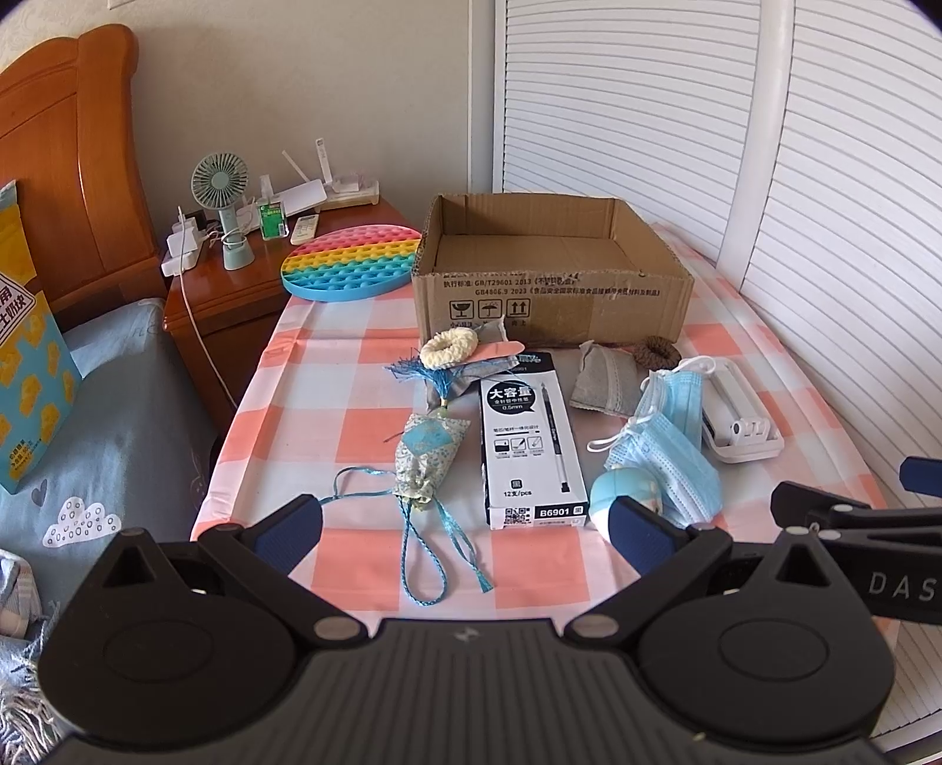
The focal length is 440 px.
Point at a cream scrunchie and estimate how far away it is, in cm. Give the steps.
Position in the image: (449, 346)
Opposite edges: (419, 358), (477, 338)
Apparent size = √((477 - 419)² + (358 - 338)²) = 61 px
True size ≈ 4.8 cm
Depth = focal length · true size / apparent size = 440 · 4.8 / 61 = 34.6 cm
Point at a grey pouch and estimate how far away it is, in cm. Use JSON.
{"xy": [606, 383], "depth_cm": 34.2}
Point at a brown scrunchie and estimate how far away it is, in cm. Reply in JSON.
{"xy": [655, 352], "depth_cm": 39.6}
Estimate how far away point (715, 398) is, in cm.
33.0
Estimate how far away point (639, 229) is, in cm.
47.6
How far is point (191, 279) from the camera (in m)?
0.669
